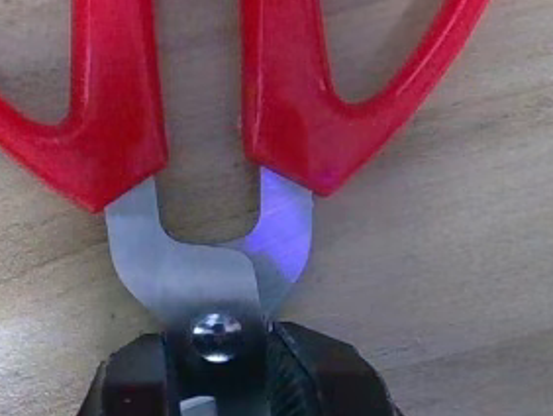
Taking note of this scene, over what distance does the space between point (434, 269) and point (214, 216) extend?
0.032 meters

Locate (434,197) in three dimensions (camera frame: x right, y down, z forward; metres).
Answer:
(0.021, -0.001, 0.111)

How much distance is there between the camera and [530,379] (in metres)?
0.118

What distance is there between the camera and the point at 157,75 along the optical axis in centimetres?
9.8

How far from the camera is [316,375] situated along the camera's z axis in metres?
0.083

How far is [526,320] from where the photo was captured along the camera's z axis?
0.117 meters

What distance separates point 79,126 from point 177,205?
0.055 ft

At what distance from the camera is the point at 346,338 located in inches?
4.29

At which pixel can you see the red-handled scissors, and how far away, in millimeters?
(114, 48), 95 millimeters

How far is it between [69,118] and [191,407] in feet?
0.129

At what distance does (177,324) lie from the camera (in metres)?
0.099

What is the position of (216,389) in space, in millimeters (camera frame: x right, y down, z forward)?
(-8, 23, 97)

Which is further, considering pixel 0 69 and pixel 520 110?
pixel 520 110

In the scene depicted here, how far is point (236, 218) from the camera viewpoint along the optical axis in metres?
0.103

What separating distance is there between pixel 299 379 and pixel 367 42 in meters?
0.049

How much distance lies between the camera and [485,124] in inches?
4.51
